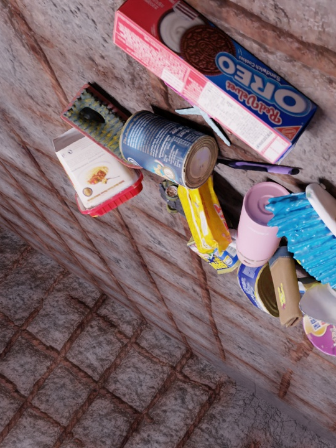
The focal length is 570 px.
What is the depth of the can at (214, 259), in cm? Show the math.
Edge pixels: (187, 245), (236, 249)
Actual span across the line of sight ~ 8.8 cm
Span in pixels = sqrt((236 - 187)**2 + (249 - 245)**2) = 49 px
Depth = focal length * actual span / span in pixels = 570 * 8.8 / 49 = 102.4 cm
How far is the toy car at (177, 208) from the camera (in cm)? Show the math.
Edge pixels: (160, 196), (233, 227)
Actual span across the line of sight ~ 13.1 cm
Span in pixels = sqrt((233 - 160)**2 + (227 - 196)**2) = 79 px
Depth = focal length * actual span / span in pixels = 570 * 13.1 / 79 = 94.5 cm
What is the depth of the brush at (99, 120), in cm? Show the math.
Edge pixels: (64, 110), (137, 167)
Actual span across the line of sight ~ 13.8 cm
Span in pixels = sqrt((137 - 64)**2 + (167 - 110)**2) = 93 px
Depth = focal length * actual span / span in pixels = 570 * 13.8 / 93 = 84.6 cm
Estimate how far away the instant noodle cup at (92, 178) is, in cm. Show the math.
Edge pixels: (71, 128), (116, 207)
Actual span across the line of sight ~ 14.8 cm
Span in pixels = sqrt((116 - 71)**2 + (207 - 128)**2) = 91 px
Depth = focal length * actual span / span in pixels = 570 * 14.8 / 91 = 92.7 cm
